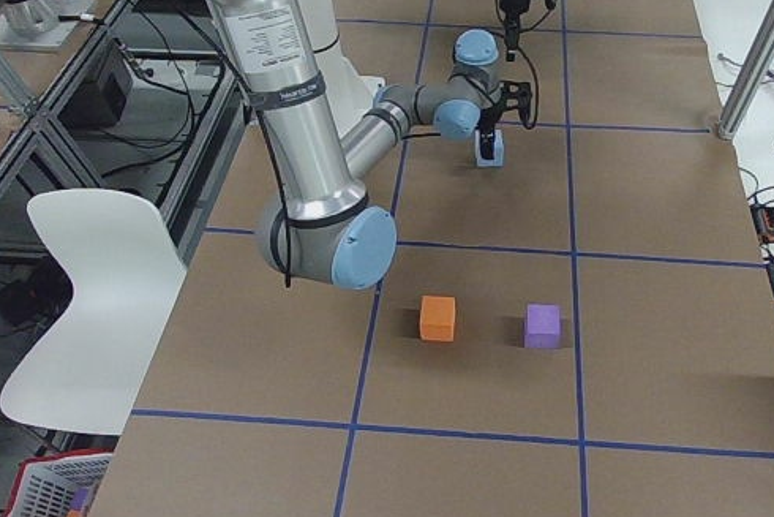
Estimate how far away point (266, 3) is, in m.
0.63
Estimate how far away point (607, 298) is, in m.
1.17
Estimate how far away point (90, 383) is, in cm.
147.0
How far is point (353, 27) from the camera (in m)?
1.69
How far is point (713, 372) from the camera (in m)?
1.08
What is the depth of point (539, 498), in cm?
95.1
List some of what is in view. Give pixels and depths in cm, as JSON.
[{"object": "white plastic chair", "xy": [120, 253], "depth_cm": 153.5}, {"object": "orange foam block", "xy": [438, 315], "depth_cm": 107.1}, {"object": "purple foam block", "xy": [544, 320], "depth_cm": 107.1}, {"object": "white perforated basket", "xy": [45, 487], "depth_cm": 163.1}]
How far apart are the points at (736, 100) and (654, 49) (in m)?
0.38
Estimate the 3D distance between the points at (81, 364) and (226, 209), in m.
0.63
